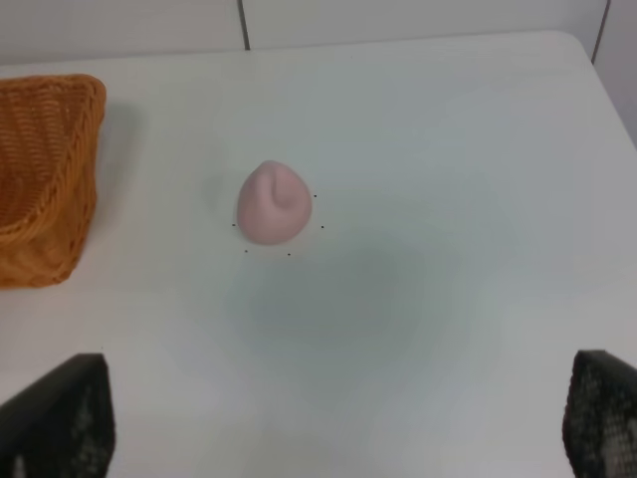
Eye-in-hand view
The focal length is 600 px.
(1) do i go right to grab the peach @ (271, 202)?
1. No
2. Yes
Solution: 1. No
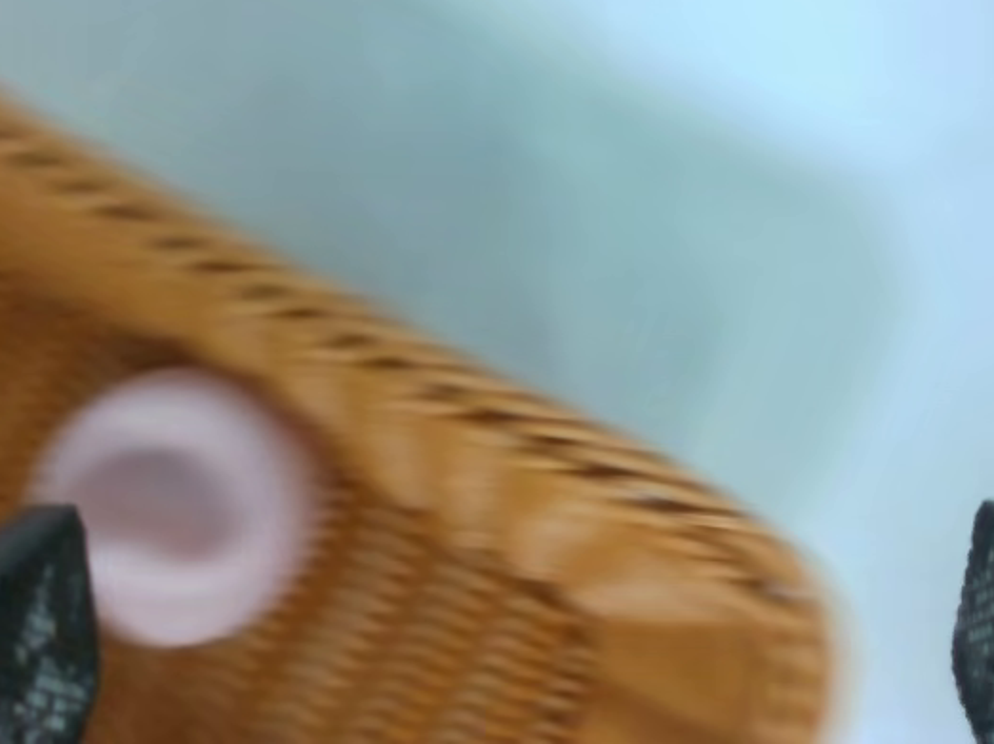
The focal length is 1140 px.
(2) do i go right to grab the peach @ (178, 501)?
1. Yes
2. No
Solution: 2. No
